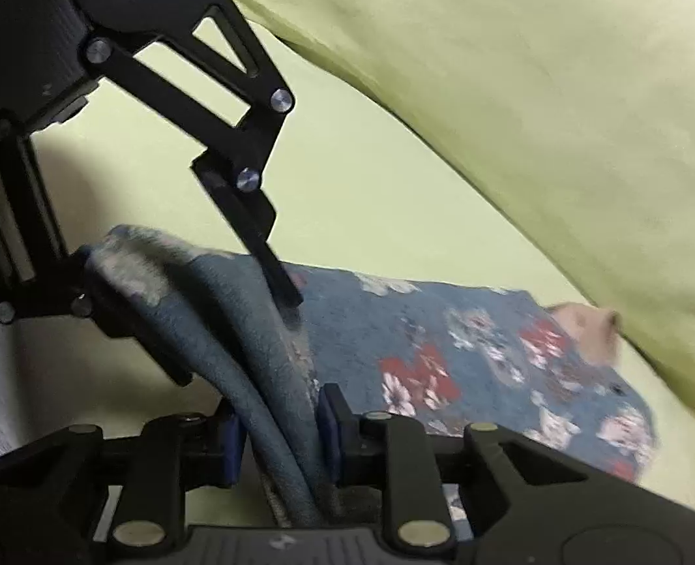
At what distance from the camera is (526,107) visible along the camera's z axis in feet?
1.84

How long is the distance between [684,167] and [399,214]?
1.142ft

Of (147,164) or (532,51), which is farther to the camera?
(532,51)

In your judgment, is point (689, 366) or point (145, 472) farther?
point (689, 366)

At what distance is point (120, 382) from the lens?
214mm

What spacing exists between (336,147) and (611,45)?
0.37 metres

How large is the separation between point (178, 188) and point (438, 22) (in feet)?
1.51

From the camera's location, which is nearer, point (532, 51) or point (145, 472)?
point (145, 472)

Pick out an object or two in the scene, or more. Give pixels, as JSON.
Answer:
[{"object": "bag", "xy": [457, 353]}]

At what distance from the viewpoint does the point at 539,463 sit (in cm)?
7.9

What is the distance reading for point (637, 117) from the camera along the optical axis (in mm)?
476

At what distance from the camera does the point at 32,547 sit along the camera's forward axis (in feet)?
0.15

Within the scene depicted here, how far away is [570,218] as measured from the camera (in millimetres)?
555

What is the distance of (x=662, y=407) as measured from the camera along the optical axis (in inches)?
20.13

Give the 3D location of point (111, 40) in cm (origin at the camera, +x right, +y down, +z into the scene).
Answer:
(-7.1, -7.6, 12.5)

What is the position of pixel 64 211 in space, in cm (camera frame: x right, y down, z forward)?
(-18.5, -4.8, 27.9)

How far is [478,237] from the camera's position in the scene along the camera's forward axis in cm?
55.2

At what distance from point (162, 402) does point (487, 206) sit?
0.53 meters
